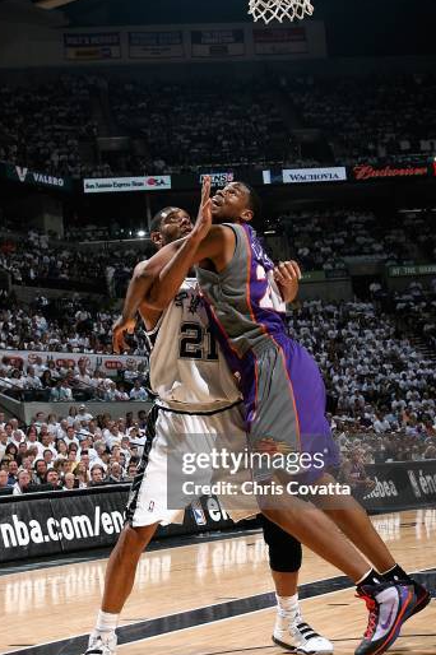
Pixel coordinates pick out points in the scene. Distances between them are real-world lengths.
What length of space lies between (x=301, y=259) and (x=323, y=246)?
1440 millimetres

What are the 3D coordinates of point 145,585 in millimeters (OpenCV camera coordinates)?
(-569, 2038, 7790)

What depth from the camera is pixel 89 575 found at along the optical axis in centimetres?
870

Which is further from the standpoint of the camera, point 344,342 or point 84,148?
point 84,148

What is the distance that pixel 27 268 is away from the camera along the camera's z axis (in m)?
27.6

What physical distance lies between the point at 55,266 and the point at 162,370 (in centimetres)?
2496

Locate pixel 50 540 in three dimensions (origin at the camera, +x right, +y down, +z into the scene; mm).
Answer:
(-1768, 2252, 10423)

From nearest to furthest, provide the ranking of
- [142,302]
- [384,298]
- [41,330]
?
[142,302]
[41,330]
[384,298]

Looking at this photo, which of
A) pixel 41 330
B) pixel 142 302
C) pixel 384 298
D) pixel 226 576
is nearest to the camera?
pixel 142 302

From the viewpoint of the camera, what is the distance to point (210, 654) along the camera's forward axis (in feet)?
15.2

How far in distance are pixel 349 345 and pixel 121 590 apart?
74.9 ft

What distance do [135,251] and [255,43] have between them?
10.8m

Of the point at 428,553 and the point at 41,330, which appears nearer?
the point at 428,553

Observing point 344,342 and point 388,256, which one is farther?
point 388,256

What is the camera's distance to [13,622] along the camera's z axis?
247 inches

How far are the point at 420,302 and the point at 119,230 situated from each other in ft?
33.5

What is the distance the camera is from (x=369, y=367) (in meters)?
25.6

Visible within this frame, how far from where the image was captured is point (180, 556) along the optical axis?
10097 millimetres

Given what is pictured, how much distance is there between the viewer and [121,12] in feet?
123

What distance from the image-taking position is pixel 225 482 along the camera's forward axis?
4377 millimetres

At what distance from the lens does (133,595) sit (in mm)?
7174

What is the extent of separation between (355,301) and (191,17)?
554 inches

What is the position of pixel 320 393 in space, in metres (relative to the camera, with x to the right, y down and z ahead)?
(0.45, 0.29, 4.36)
